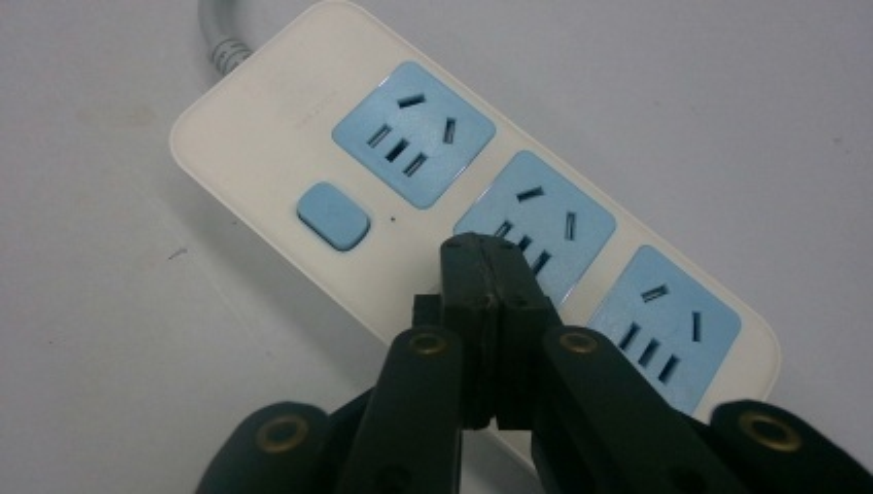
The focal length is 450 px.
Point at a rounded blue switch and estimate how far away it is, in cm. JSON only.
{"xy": [334, 215], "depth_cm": 11.4}
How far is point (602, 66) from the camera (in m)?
0.17
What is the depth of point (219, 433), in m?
0.12
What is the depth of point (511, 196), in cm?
12.2
